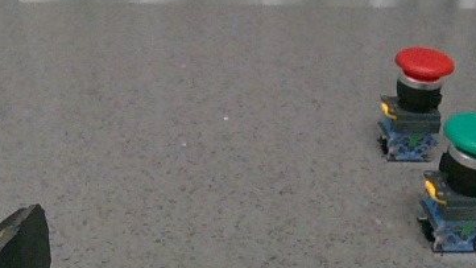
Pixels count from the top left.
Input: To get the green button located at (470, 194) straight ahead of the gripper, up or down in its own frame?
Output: down
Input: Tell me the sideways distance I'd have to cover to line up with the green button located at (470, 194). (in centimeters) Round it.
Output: right: 14 centimeters
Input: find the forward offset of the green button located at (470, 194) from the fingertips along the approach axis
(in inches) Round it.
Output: 6 inches
